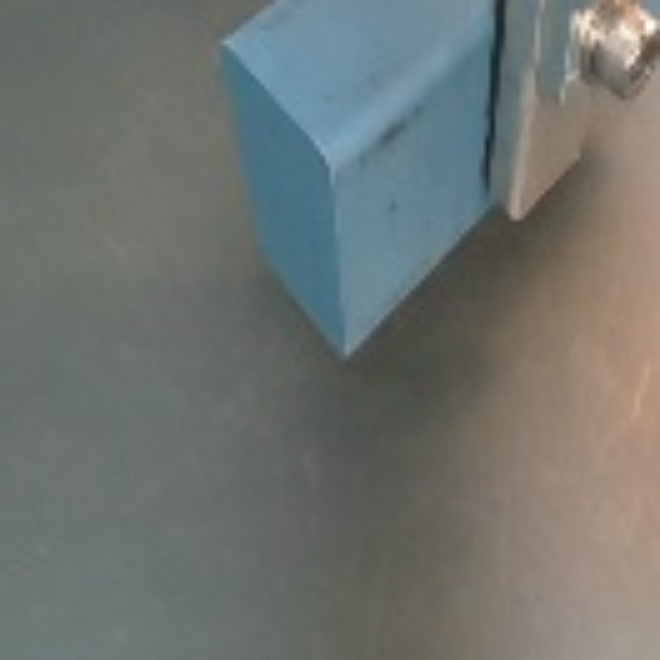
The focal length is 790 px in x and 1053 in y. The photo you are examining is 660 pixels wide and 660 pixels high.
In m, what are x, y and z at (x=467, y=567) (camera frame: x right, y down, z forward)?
(0.025, 0.032, 0.144)

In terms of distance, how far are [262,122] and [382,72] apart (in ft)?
0.07

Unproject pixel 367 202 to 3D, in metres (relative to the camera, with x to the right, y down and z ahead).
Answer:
(0.006, -0.015, 0.119)

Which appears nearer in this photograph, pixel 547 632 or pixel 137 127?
pixel 547 632

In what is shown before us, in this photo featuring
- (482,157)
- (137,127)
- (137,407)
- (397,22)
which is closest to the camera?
(397,22)

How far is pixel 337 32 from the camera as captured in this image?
119 mm

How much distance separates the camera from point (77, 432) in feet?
0.52

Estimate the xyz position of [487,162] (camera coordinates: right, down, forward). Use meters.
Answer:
(0.029, -0.023, 0.142)

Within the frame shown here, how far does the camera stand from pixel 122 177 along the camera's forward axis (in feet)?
0.61

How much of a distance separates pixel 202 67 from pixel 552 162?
9.8 cm

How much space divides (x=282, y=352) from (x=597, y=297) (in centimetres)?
6.8

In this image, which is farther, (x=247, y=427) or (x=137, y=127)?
(x=137, y=127)

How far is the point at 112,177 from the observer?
0.612ft

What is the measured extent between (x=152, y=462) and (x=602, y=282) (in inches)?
3.85

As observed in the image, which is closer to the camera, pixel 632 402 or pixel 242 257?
pixel 632 402

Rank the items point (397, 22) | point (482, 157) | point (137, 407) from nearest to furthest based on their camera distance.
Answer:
point (397, 22) → point (482, 157) → point (137, 407)

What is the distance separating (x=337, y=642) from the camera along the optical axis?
14.0 cm

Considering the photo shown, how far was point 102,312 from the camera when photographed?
0.17 metres

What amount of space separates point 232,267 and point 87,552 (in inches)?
2.07

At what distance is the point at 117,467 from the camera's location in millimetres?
156

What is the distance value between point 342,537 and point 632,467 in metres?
0.06

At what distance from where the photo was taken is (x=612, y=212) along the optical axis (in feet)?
0.57

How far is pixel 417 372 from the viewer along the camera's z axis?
0.527 ft
